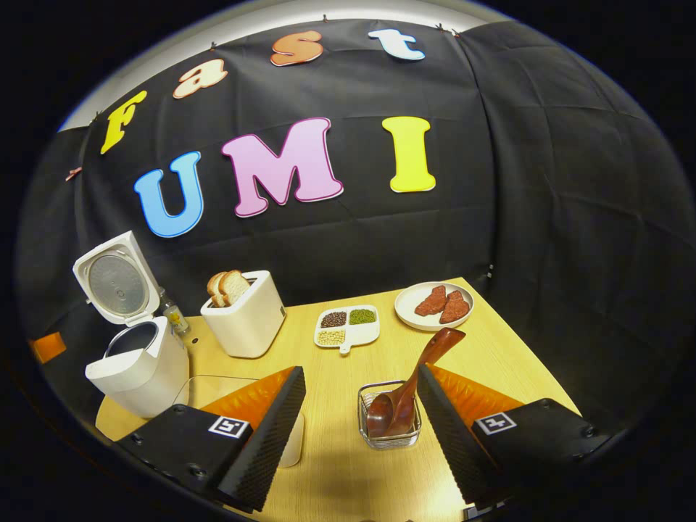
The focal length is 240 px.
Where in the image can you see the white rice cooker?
[137,366]

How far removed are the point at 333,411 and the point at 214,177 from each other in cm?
78.5

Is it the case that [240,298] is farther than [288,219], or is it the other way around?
[288,219]

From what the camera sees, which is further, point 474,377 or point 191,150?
point 191,150

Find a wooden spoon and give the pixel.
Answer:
(412, 384)

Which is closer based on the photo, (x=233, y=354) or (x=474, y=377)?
(x=474, y=377)

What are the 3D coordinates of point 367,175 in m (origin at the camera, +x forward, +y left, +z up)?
(0.690, -0.058, 0.308)

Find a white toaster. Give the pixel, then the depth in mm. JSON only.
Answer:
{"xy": [242, 318], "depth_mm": 448}

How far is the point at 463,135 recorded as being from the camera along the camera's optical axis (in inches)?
26.32

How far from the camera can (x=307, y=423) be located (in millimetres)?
293

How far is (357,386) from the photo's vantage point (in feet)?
1.20

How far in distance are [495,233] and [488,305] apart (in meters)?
0.50

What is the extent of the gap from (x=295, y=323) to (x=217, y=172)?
1.941 ft

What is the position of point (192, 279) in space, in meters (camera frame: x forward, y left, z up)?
(0.722, 0.577, -0.073)

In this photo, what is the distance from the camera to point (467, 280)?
87.7 cm

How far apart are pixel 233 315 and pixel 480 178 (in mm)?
933

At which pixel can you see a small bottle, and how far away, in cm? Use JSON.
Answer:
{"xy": [173, 315], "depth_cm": 56.6}

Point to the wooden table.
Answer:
(344, 478)

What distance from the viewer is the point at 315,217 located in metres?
0.72

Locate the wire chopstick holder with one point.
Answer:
(391, 424)

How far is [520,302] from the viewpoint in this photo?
74.4 centimetres

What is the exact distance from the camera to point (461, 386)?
9.7cm

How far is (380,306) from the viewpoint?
615 mm
